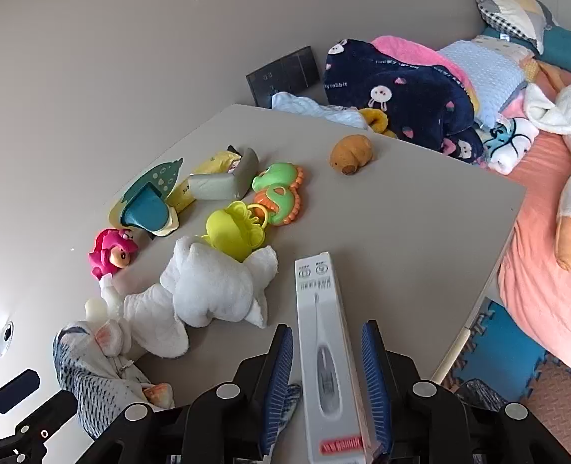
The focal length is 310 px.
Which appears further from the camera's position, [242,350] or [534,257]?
[534,257]

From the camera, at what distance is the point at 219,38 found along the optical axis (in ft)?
1.493

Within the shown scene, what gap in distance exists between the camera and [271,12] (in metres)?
0.488

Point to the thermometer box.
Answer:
(330, 370)

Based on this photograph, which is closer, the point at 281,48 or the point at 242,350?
the point at 242,350

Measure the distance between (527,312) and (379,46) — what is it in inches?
29.71

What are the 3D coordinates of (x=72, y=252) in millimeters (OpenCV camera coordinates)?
(-332, 23, 392)

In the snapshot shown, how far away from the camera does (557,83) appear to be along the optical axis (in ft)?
2.579

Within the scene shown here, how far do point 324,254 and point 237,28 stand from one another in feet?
1.546

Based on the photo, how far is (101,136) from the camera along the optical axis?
401 millimetres

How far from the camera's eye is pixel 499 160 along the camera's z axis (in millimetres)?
564

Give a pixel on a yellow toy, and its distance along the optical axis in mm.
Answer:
(232, 229), 260 mm

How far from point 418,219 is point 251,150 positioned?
195 millimetres

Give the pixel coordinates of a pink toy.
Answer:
[114,252]

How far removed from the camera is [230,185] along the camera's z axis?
1.028 ft

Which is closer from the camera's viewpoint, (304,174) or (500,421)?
(500,421)

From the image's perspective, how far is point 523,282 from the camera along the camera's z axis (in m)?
0.580

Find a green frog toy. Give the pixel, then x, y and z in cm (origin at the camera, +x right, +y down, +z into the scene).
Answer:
[280,192], at (-0.5, -3.6, 28.3)

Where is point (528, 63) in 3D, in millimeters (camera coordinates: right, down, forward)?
(1007, -775, 871)

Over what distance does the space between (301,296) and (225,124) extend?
1.239 ft

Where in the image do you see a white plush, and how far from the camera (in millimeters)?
(217,285), 195 millimeters

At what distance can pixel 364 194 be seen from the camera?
0.926ft

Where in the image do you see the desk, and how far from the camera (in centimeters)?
(403, 229), 24.4 centimeters
